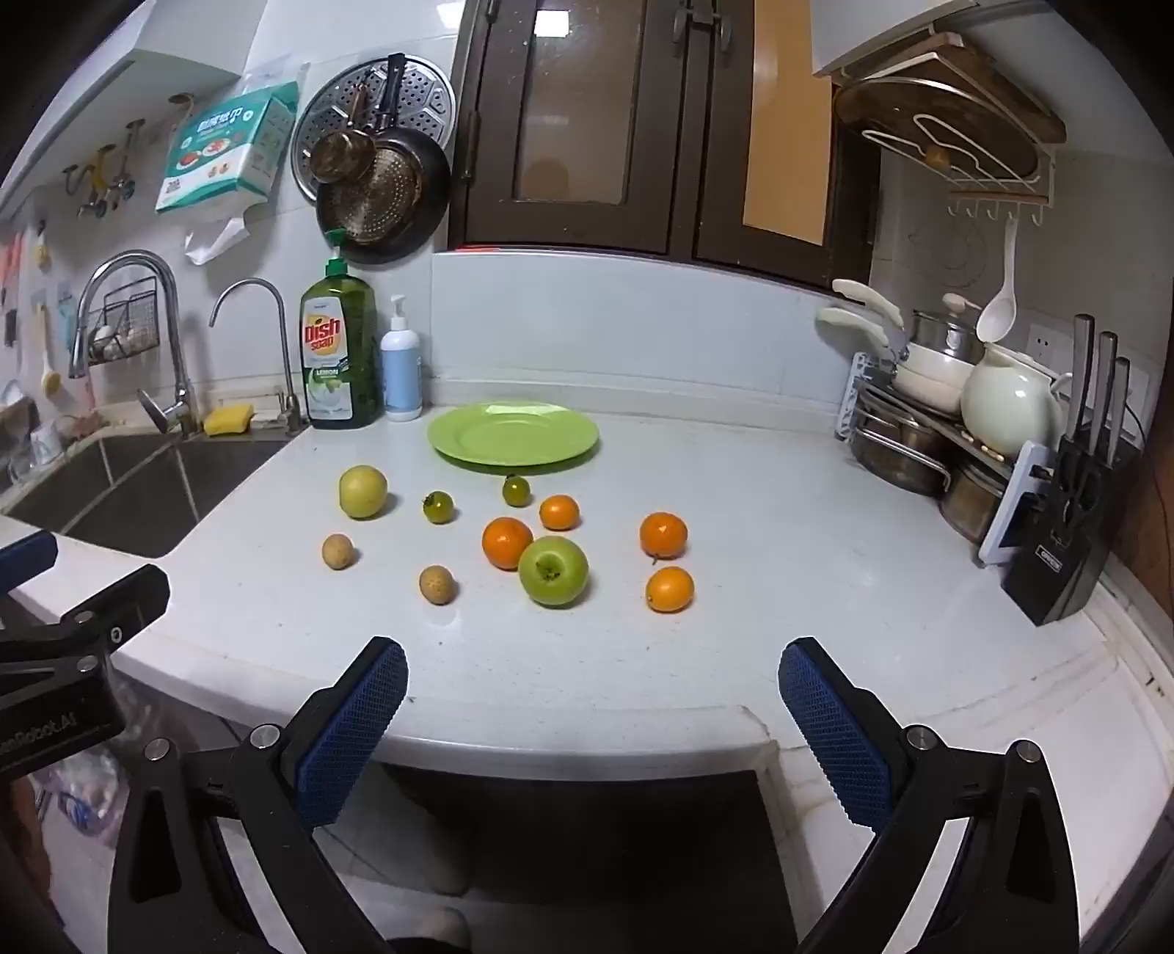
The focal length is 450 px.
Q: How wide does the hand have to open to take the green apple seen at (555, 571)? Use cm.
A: 4.9 centimeters
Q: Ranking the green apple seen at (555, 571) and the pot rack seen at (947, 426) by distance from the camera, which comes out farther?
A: The pot rack
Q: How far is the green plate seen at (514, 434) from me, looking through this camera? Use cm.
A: 59.3 centimeters
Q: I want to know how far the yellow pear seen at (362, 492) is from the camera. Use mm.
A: 375 millimeters
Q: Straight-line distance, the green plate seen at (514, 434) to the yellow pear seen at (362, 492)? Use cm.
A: 25.6 centimeters
